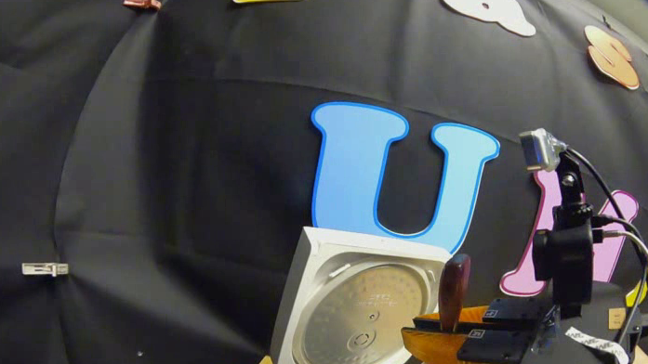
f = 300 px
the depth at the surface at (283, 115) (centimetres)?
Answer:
52.4 centimetres.
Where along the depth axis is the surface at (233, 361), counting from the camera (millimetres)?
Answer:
593 millimetres.
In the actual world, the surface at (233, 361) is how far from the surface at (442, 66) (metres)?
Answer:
0.895 metres.
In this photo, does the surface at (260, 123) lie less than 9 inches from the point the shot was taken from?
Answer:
No.
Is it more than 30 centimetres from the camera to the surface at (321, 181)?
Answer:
Yes.
